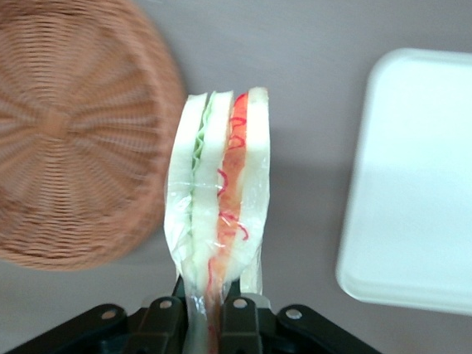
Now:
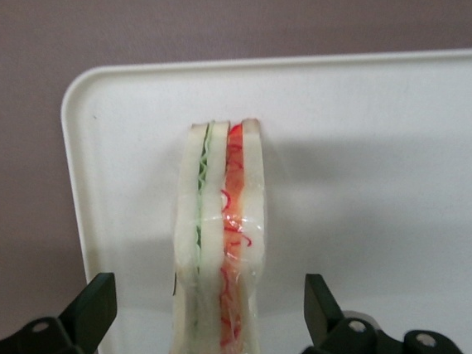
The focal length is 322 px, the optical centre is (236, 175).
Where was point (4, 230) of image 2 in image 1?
[290, 154]
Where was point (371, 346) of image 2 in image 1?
on the gripper
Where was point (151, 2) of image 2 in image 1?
[449, 7]
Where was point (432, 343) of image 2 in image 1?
on the gripper
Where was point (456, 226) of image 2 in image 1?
out of view
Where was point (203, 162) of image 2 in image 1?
moved
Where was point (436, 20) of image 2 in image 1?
out of view
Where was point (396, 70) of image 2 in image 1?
out of view
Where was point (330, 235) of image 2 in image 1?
out of view
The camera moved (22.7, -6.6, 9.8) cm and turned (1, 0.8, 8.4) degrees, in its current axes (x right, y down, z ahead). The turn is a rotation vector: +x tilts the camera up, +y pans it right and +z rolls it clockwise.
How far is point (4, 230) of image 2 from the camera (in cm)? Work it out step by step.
Same point in image 1: (290, 154)
Lens distortion: small
With the camera's turn undone = (290, 154) rotated by (-1, -0.8, -8.4) degrees = (282, 152)
Parallax in x = 282 − 4 = 278 px
Pixels from centre = 282 − 236 = 46 px
Depth = (focal length × move right − pixels from centre × move ahead) / parallax = (322 × 22.7 − 46 × 9.8) / 278 = (7309.4 − 450.8) / 278 = 6858.6 / 278 = 24.7 cm
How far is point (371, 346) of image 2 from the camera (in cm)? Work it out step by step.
Same point in image 1: it moves with the camera, so can't triangulate
Depth by eye ≈ 9.5 cm
